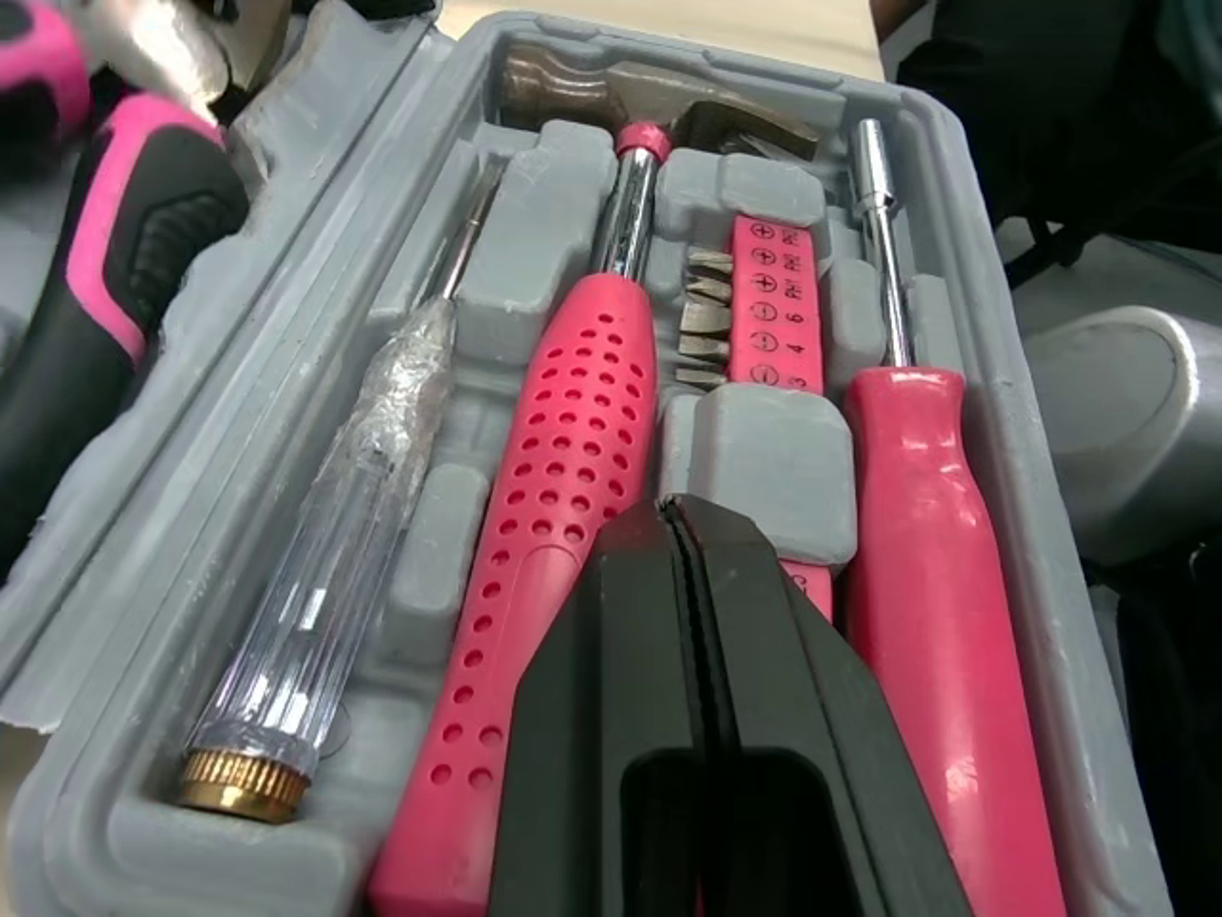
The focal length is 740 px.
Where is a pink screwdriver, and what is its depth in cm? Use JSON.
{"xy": [938, 574], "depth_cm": 10.1}
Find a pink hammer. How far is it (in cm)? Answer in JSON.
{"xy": [554, 514], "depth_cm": 10.0}
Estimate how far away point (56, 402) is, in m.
0.10
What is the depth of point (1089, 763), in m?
0.09
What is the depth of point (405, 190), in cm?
13.6
